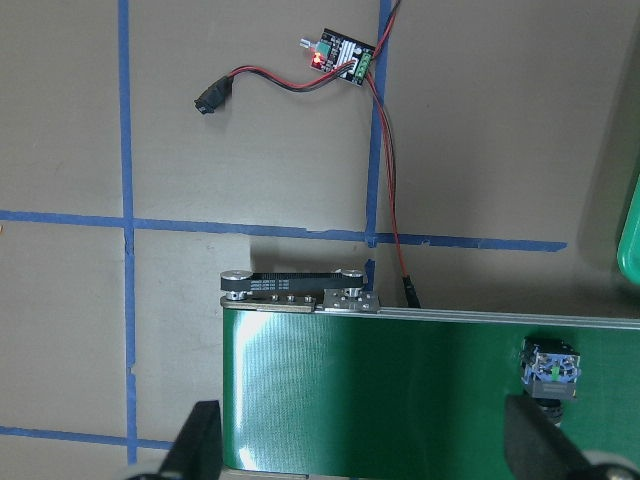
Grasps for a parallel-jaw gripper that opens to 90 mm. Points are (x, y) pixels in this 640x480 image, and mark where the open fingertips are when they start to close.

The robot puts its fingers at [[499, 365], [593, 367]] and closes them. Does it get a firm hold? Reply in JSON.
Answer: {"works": true}

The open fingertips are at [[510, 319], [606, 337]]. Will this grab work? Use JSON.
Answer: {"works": false, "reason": "misses"}

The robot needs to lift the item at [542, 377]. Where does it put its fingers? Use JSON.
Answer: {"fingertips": [[509, 362], [583, 367]]}

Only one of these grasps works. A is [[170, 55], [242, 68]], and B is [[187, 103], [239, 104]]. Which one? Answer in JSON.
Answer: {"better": "B", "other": "misses"}

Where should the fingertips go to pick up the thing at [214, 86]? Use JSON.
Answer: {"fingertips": [[201, 81], [232, 111]]}

